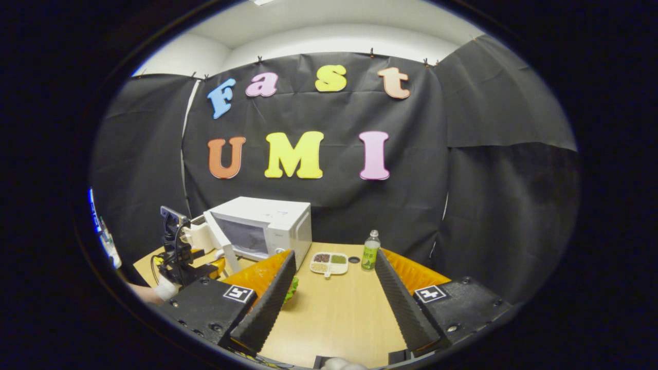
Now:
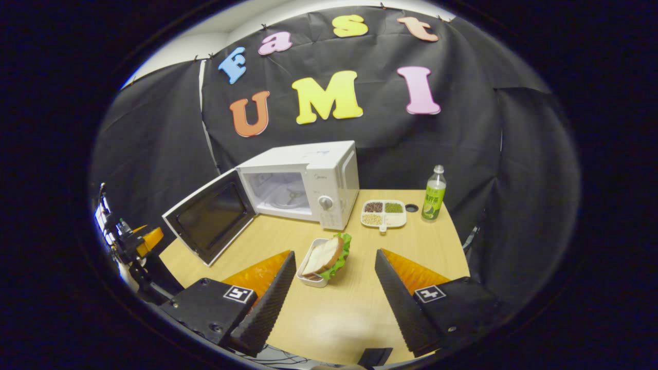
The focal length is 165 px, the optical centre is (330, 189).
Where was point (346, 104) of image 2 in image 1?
[309, 165]
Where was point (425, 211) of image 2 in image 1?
[363, 263]
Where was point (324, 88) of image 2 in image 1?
[293, 146]
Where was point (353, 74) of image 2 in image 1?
[321, 135]
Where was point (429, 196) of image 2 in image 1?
[366, 252]
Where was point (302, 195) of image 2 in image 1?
[262, 243]
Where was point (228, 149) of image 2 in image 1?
[199, 184]
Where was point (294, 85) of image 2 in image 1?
[268, 138]
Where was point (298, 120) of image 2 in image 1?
[266, 173]
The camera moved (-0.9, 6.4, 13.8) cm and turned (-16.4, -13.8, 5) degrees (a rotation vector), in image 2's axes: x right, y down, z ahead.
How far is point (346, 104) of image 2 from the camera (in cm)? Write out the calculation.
Same point in image 1: (309, 165)
Lens distortion: too large to triangulate
Estimated depth ≈ 73.3 cm
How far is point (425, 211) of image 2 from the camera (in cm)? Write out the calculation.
Same point in image 1: (363, 263)
Lens distortion: too large to triangulate
Estimated depth ≈ 46.7 cm
